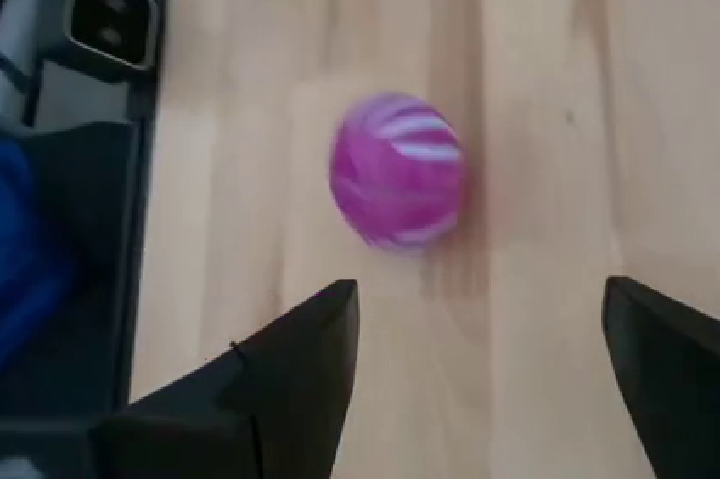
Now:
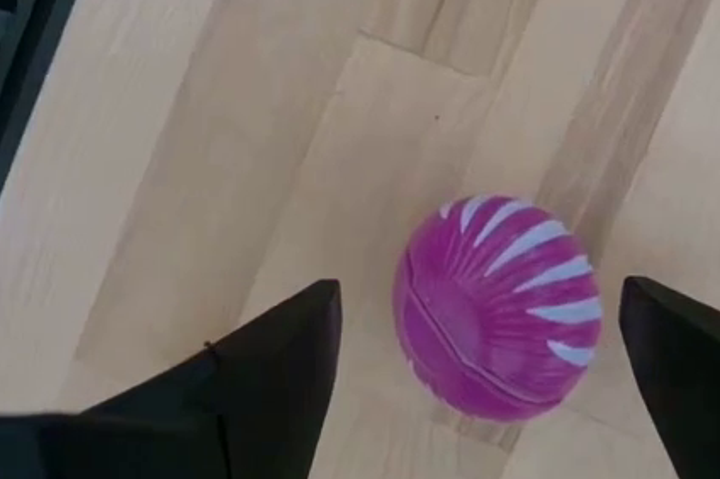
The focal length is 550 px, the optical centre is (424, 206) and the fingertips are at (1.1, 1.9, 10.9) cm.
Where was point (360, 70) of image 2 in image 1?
[301, 102]
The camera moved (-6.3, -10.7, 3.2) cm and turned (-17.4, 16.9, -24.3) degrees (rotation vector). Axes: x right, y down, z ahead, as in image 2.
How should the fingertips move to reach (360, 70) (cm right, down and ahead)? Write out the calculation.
In image 1: (301, 102)
Lens distortion: small
Without the rotation = (301, 102) rotated by (17.4, -16.9, 24.3) degrees = (198, -203)
Shift in y = -203 - 70 = -273 px
Pixels from centre = -203 - 206 = -409 px
Depth = (focal length × move down - pixels from centre × move ahead) / shift = (550 × (-10.7) - (-409) × 3.2) / (-273) = (-5885 - (-1308.8)) / (-273) = -4576.2 / (-273) = 16.8 cm
Right of the camera = (x - centre x) × depth / focal length = (360 - 424) × 16.8 / 550 = -2.0 cm
Down from the camera = (y - centre y) × depth / focal length = (70 - 206) × 16.8 / 550 = -4.2 cm
From the fingertips = (right, down, depth) - fingertips = (-2.0, -4.2, 16.8) - (1.1, 1.9, 10.9) = (-3.1, -6.1, 5.9) cm
Between the fingers? no
